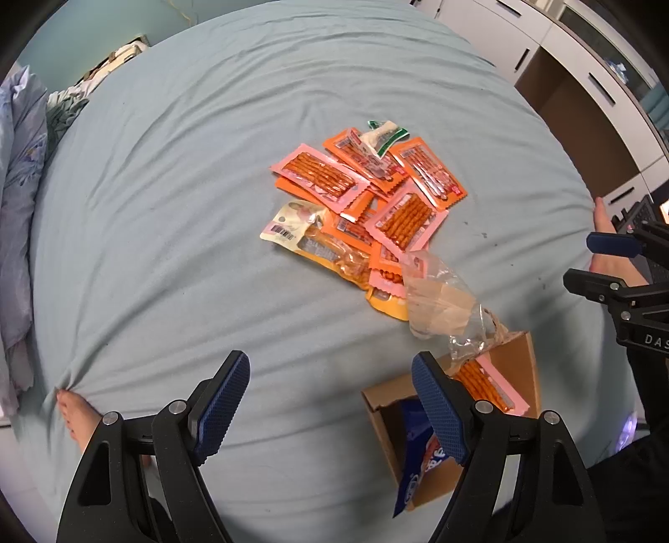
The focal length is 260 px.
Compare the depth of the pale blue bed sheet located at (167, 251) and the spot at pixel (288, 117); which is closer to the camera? the pale blue bed sheet located at (167, 251)
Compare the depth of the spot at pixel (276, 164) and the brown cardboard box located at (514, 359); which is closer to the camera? the brown cardboard box located at (514, 359)
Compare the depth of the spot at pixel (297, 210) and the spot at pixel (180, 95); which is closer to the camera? the spot at pixel (297, 210)
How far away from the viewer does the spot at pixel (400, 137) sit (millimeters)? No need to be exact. 305 mm
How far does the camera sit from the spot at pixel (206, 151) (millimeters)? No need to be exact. 298 mm
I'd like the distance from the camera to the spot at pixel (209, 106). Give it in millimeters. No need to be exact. 317 mm
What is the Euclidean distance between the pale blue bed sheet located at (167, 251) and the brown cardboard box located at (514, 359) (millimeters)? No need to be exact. 416 mm
